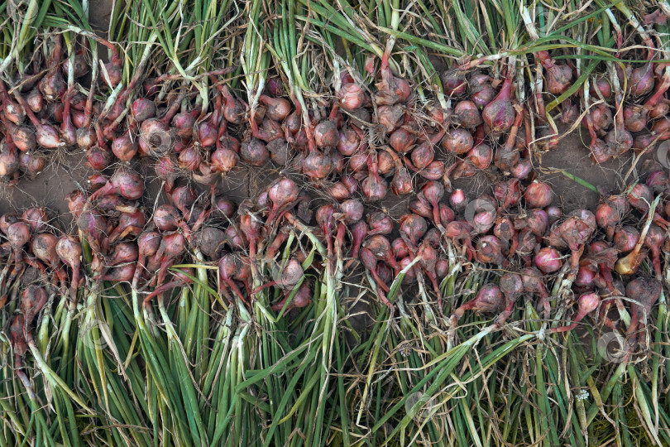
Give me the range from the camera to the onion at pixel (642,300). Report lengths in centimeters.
I'd estimate 68.7 centimeters.
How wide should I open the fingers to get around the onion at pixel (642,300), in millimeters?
Somewhere near 39 millimeters.
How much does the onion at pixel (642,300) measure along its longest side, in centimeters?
I'd guess 7.5 centimeters.
